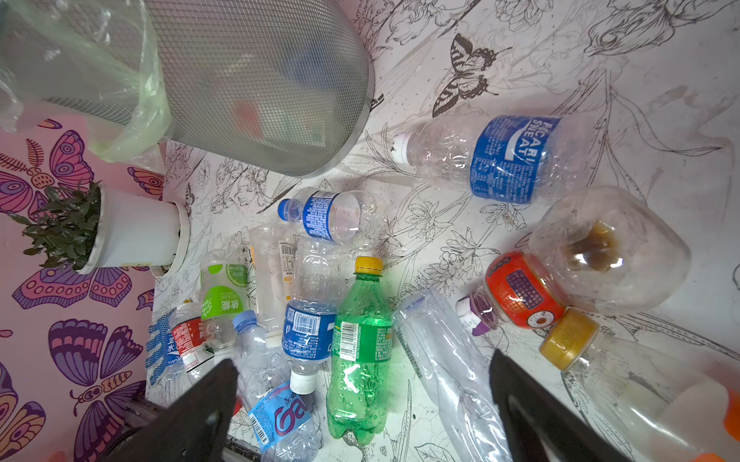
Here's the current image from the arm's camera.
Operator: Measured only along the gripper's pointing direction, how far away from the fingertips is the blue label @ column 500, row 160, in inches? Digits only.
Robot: 5.4
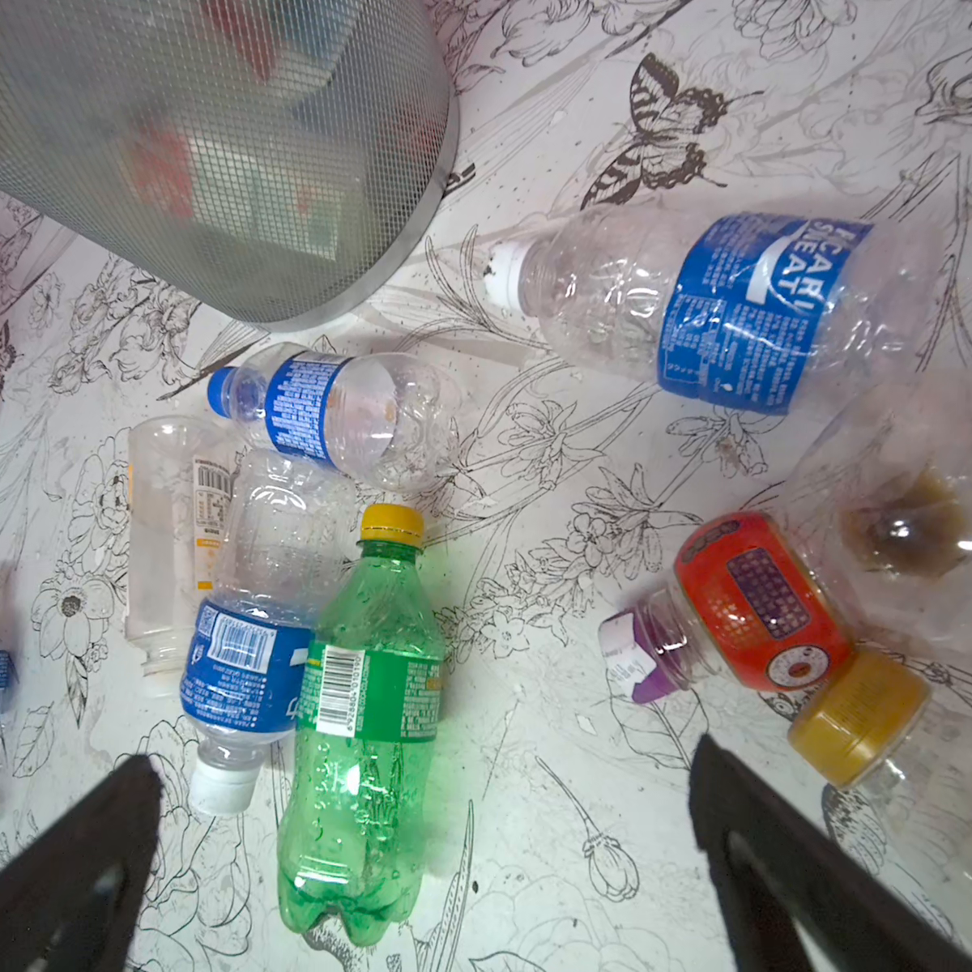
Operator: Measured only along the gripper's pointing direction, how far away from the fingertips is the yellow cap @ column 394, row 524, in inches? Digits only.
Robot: 6.1
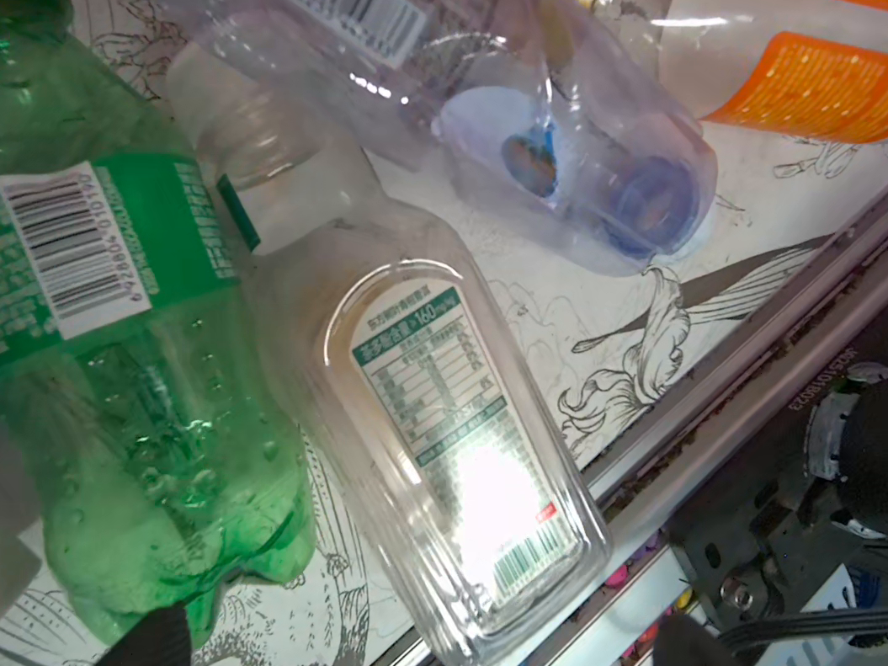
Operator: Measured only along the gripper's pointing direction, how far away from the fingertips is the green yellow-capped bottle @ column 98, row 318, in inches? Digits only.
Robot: 1.6
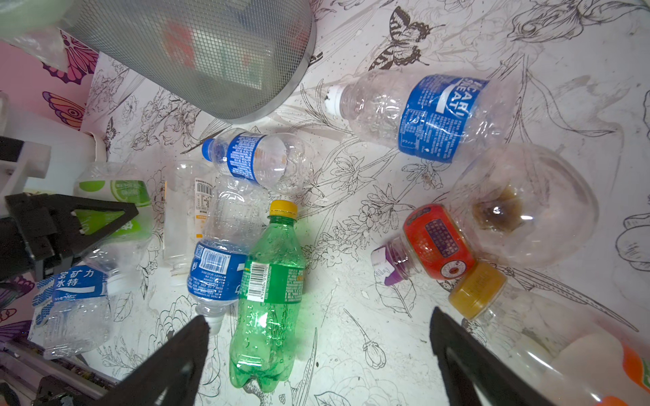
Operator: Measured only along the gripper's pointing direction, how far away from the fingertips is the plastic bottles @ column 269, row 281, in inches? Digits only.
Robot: 3.6
